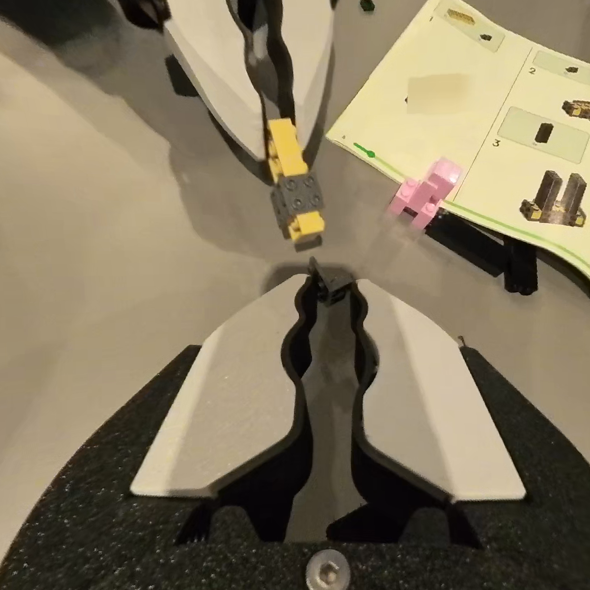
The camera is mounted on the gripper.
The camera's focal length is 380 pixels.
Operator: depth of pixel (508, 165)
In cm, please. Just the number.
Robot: 22.9
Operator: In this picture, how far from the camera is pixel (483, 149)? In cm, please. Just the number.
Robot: 23.6
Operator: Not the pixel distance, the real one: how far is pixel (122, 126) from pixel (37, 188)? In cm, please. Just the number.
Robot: 5.2
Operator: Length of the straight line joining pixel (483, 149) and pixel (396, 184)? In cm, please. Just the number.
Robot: 6.7
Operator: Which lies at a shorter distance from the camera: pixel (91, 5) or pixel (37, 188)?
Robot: pixel (37, 188)
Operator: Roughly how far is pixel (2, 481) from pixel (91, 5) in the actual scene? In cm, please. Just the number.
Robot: 24.9
